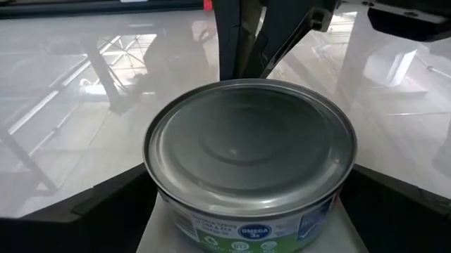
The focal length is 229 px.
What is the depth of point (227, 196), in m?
0.075
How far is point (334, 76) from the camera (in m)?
0.221
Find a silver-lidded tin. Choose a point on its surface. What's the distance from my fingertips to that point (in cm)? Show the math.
Where the fingertips would meet: pixel (248, 168), depth ≈ 11.0 cm
Silver-lidded tin: pixel (250, 158), depth ≈ 8.6 cm
Forward = object depth - fingertip depth = 8.6 - 11.0 = -2.4 cm
Right of the fingertips ≈ -0.1 cm
Down from the fingertips ≈ -0.8 cm
Distance = sqrt(forward^2 + right^2 + down^2) = sqrt((-2.4)^2 + (-0.1)^2 + (-0.8)^2) = 2.5 cm
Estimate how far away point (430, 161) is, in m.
0.134
